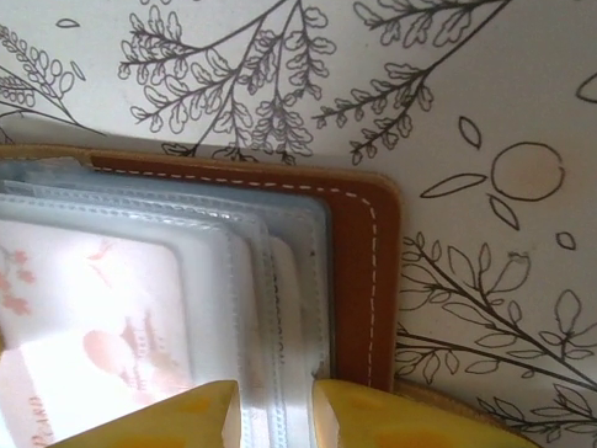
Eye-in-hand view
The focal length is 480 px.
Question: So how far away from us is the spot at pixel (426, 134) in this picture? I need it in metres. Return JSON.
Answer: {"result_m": 0.07}

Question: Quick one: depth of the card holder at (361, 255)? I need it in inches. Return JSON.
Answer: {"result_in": 3}

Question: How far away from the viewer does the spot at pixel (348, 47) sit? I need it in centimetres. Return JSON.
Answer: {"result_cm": 7}

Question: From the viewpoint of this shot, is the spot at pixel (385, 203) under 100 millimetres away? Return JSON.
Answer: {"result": true}

